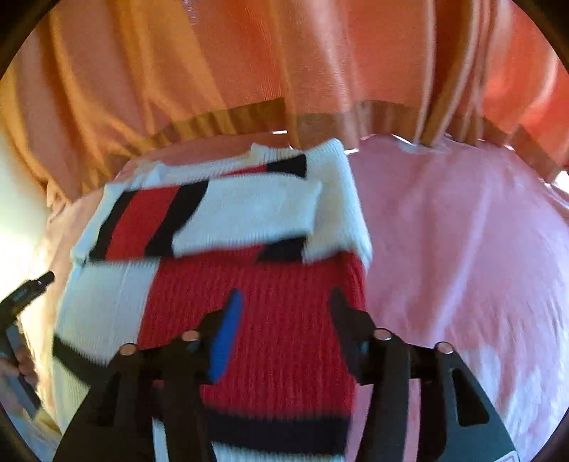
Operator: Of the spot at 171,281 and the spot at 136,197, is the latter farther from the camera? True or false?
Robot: true
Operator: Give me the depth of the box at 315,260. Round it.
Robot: not in view
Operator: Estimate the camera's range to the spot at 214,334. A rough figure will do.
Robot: around 80mm
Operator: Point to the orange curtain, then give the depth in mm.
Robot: 285,71, 236mm
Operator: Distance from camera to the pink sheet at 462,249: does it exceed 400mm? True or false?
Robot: false
